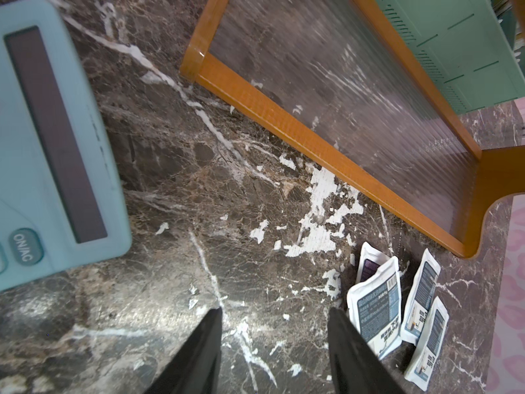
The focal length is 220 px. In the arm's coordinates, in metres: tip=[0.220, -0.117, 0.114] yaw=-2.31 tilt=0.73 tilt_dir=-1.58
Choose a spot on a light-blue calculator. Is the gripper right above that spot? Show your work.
Light-blue calculator: at (36, 152)
Where the gripper would land: (207, 262)
Error right in the picture ≈ -0.090 m
Error up in the picture ≈ 0.071 m
Picture right, in the arm's axes = (cos(yaw), sin(yaw)) = (cos(-2.31), sin(-2.31)) = (-0.674, -0.739)
Picture up, in the arm's axes = (-sin(yaw), cos(yaw)) = (0.739, -0.674)
Move = error right × picture right + error up × picture up = -0.090 × (-0.674, -0.739) + 0.071 × (0.739, -0.674) = (0.113, 0.019) m
New position = tip + move = (0.220, -0.117) + (0.113, 0.019) = (0.333, -0.098) m
Distance to move = √(0.113² + 0.019²) = 0.115 m
Lined up (within 0.02 m)? 0.115 ≥ 0.02, so no
